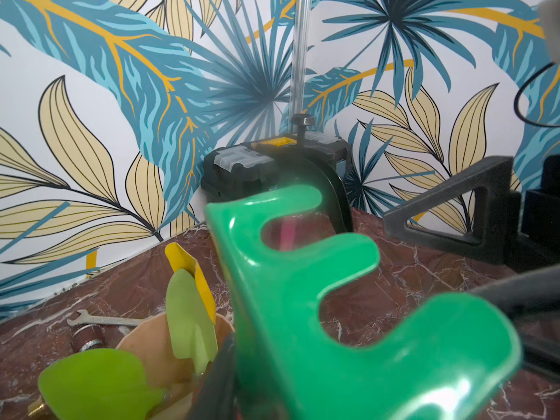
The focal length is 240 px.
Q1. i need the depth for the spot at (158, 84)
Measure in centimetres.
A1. 47.1 cm.

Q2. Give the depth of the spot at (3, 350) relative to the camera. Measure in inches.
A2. 12.7 in.

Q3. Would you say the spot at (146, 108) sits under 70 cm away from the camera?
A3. Yes.

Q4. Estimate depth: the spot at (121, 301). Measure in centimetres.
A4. 40.9 cm.

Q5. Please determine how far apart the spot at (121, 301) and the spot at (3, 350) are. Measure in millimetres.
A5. 160 mm.

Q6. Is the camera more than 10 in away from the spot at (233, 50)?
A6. Yes.

